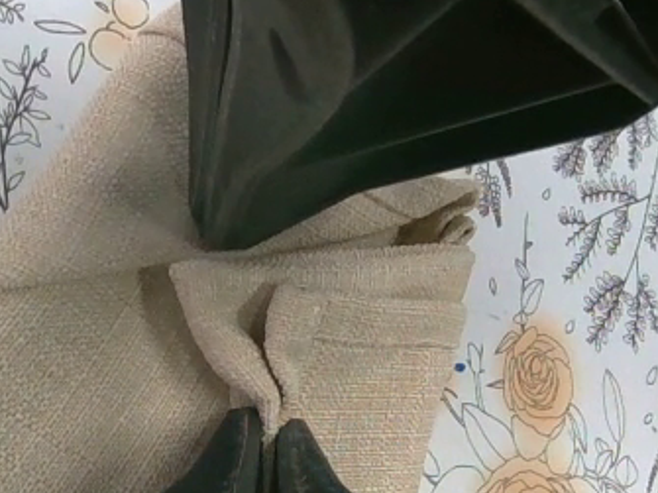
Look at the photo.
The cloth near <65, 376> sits 1.6 in from the gripper's fingertips.
